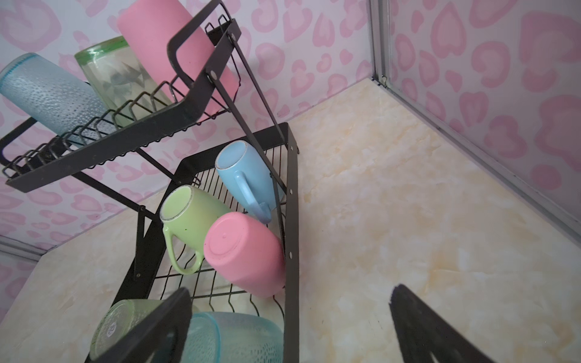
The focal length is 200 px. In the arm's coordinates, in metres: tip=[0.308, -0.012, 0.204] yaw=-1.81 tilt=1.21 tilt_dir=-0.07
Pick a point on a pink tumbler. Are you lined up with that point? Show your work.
Pink tumbler: at (243, 248)
Where the gripper would land if lowered vertically: (358, 341)
Gap right in the image ≈ -0.081 m
Gap up in the image ≈ 0.064 m
Image right, in the arm's axes = (cos(yaw), sin(yaw)) = (cos(-1.81), sin(-1.81)) = (-0.237, -0.972)
Image up, in the arm's axes = (-sin(yaw), cos(yaw)) = (0.972, -0.237)
Move = gap right × image right + gap up × image up = -0.081 × (-0.237, -0.972) + 0.064 × (0.972, -0.237) = (0.081, 0.064) m
Target = tip + move = (0.308, -0.012) + (0.081, 0.064) = (0.389, 0.052) m
Length of the move = √(0.081² + 0.064²) = 0.103 m
Lined up (within 0.02 m)? 0.103 ≥ 0.02, so no
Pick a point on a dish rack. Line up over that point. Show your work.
Dish rack: at (59, 159)
Where the gripper would land if lowered vertically: (358, 341)
Gap right in the image ≈ -0.216 m
Gap up in the image ≈ 0.118 m
Image right, in the arm's axes = (cos(yaw), sin(yaw)) = (cos(-1.81), sin(-1.81)) = (-0.237, -0.972)
Image up, in the arm's axes = (-sin(yaw), cos(yaw)) = (0.972, -0.237)
Move = gap right × image right + gap up × image up = -0.216 × (-0.237, -0.972) + 0.118 × (0.972, -0.237) = (0.166, 0.182) m
Target = tip + move = (0.308, -0.012) + (0.166, 0.182) = (0.474, 0.170) m
Length of the move = √(0.166² + 0.182²) = 0.246 m
Lined up before moving (within 0.02 m)? 0.246 ≥ 0.02, so no
